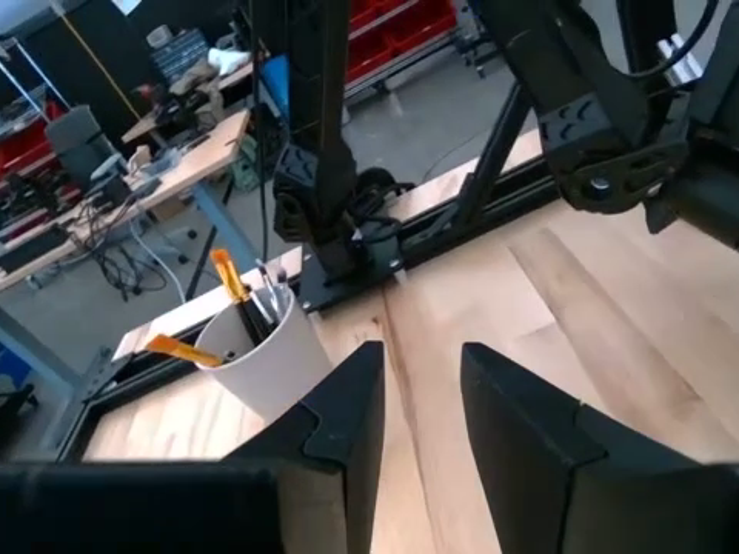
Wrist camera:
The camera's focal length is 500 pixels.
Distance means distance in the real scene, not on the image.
- Find the distance between the point at (179,410) and the point at (550,191).
- roughly 0.46 meters
- Not the pixel distance, the real one: how far is the point at (70,160) from the point at (682,345)?
- roughly 3.58 meters
- Next, the distance between the point at (63,208) and the point at (76,45).
- Approximately 2.42 meters.
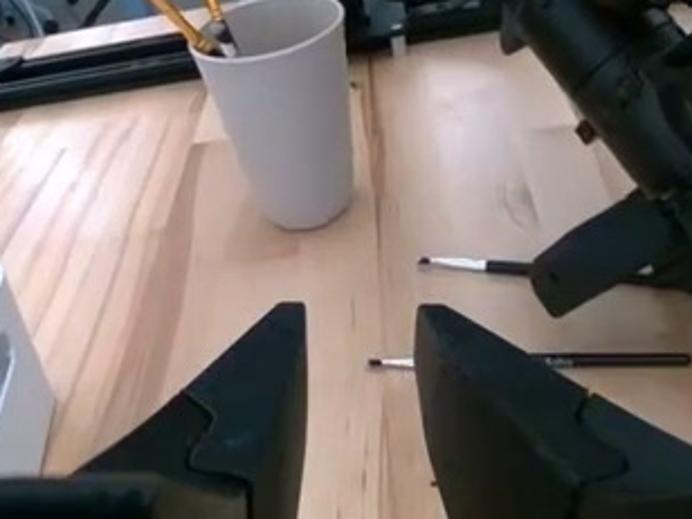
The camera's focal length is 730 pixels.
- Find the distance between the point at (551,198) and the point at (140,288).
- roughly 0.25 meters
- Not the pixel distance, the real one: how far is the point at (252,23) from the point at (670,416)?
- roughly 0.29 meters
- Next, the distance between the point at (450,387) and the point at (648,113).
- Approximately 0.26 meters.
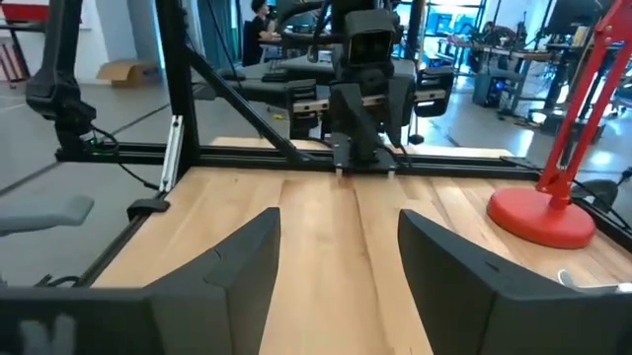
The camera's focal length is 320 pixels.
- Find the distance between the point at (451,111) and the point at (331,148).
- roughly 4.27 meters
- Not the pixel distance, the real one: how far is the point at (524,86) from the point at (289,182)?
- roughly 5.02 meters
- Next, the distance between the point at (429,293) and the point at (531,188).
- Approximately 0.68 meters.
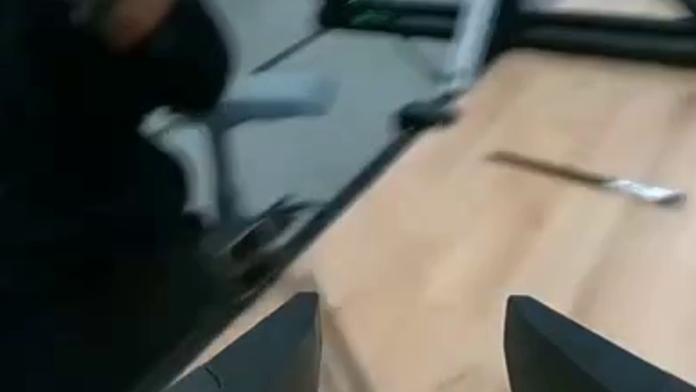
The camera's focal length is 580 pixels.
- Find the distance between the point at (448,200) and the point at (662,67).
- roughly 0.29 meters
- Not the pixel distance, the real one: how far is the point at (383,356) from the point at (605,45)?
- roughly 0.43 meters
- Next, the distance between the point at (403,347) and the point at (443,306).
- Approximately 0.04 meters.
